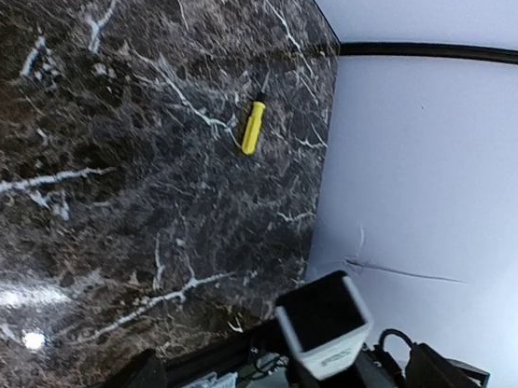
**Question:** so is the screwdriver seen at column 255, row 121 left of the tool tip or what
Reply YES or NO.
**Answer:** YES

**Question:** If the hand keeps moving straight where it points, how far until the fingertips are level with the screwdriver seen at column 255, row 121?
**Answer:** 41.6 cm

